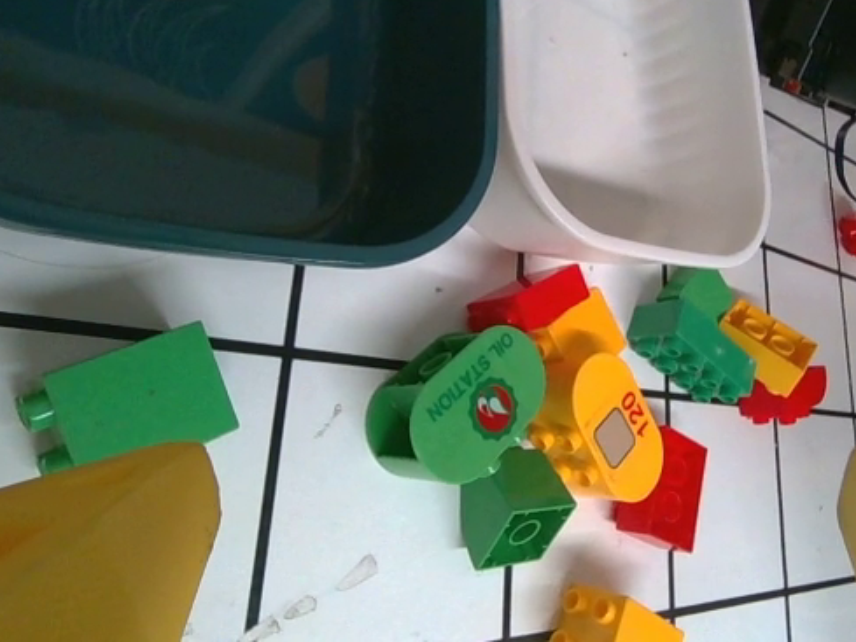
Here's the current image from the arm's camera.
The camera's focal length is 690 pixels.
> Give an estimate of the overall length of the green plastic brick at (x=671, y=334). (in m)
0.070 m
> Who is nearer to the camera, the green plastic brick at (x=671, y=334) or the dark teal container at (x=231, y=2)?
the dark teal container
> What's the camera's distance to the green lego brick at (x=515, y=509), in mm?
241 mm
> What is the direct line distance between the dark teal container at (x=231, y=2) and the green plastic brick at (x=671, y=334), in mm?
229 mm
